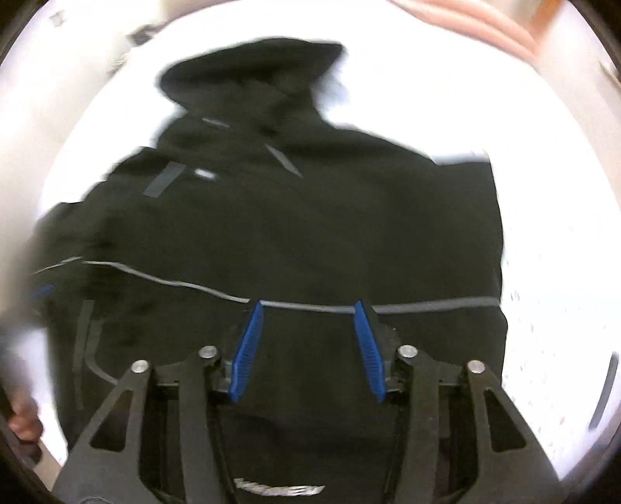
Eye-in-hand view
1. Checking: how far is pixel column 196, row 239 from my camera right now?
21.1 centimeters.
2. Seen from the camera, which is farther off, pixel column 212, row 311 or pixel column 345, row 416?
Pixel column 212, row 311.
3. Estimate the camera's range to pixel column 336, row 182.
22.3 centimeters.
